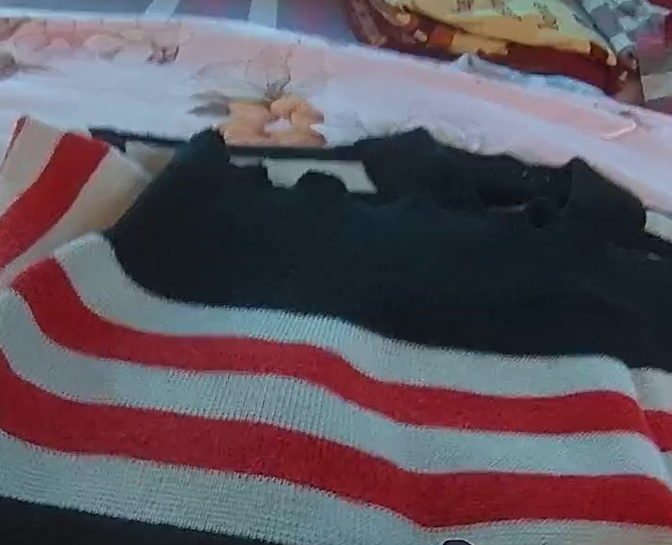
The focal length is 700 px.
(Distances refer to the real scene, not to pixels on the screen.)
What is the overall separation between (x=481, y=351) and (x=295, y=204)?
3.97 inches

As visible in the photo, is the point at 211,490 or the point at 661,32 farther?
the point at 661,32

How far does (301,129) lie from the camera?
14.19 inches

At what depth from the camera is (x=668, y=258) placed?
0.328m

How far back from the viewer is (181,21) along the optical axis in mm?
434

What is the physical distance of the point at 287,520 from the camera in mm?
159

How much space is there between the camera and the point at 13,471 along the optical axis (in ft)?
0.501

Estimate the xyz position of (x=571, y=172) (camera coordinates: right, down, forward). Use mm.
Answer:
(132, -58, 371)

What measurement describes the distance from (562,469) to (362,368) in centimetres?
6.7

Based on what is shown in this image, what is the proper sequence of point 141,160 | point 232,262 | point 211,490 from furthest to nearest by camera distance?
point 141,160, point 232,262, point 211,490

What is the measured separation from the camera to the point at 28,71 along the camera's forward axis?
36.7 cm

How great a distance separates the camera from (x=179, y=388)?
18.7 cm

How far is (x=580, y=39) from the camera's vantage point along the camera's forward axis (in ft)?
4.119

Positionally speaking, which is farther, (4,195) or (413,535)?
(4,195)

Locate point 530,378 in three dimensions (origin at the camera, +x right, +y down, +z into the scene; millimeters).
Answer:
(63, 32, 217)

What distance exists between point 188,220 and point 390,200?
4.03 inches

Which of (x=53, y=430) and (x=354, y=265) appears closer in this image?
(x=53, y=430)

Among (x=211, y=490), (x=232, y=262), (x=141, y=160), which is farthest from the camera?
(x=141, y=160)

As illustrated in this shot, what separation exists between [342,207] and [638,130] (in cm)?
29.3

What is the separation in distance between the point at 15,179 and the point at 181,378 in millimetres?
117

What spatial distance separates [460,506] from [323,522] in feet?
0.126

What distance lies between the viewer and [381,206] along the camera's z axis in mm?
305

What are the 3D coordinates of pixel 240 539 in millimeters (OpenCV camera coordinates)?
(-21, 62, 152)
